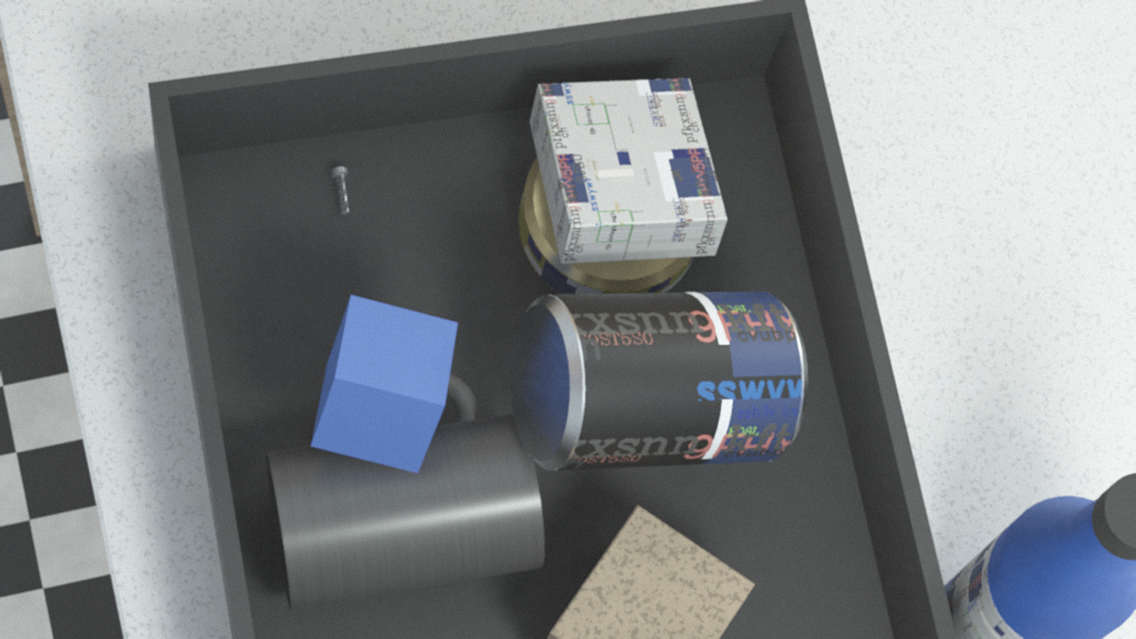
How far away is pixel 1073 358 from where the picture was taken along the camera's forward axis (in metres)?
1.279

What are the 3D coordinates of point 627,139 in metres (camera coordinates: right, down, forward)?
(0.026, -0.080, 1.208)

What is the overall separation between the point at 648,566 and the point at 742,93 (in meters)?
0.267

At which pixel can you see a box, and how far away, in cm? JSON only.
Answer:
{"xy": [627, 170], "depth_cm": 119.8}

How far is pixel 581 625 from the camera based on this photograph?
3.728 ft

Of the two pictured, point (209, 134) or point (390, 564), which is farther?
point (209, 134)

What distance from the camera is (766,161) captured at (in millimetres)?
1291

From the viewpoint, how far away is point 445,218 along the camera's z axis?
1264mm

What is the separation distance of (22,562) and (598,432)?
97.1 cm

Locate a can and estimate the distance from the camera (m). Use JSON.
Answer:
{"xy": [657, 379], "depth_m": 1.120}

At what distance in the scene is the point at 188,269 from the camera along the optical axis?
3.832ft

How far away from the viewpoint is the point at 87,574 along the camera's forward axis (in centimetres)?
198.8

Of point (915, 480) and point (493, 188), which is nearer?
point (915, 480)

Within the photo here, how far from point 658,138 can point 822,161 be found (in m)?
0.076

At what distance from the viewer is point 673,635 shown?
1139 mm

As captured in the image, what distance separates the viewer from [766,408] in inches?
44.98

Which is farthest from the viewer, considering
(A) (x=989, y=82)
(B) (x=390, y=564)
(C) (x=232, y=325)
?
(A) (x=989, y=82)

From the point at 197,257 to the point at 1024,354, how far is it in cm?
38.9

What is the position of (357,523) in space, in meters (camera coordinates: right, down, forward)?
(-0.089, 0.086, 1.146)
